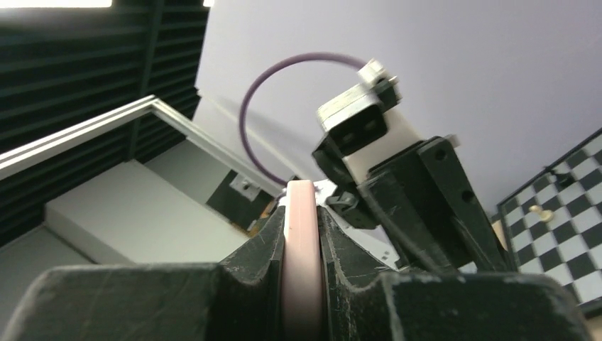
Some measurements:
Depth order question: does the pink case at (302, 241) come after the spot at (36, 124) going away from the camera? Yes or no?
=> No
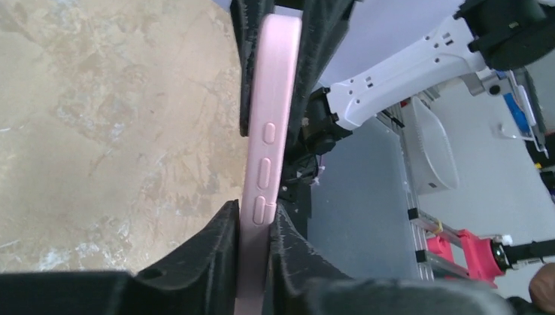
Depth order question: does the phone case at (271, 85) come after the spot at (471, 185) going away from the camera? Yes or no?
=> No
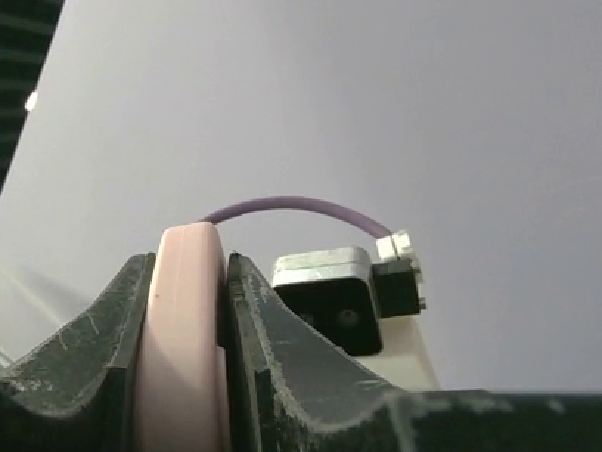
Depth order question: does the spot at (255, 127) come after the pink case at (180, 389) going away from the camera? Yes or no?
=> Yes
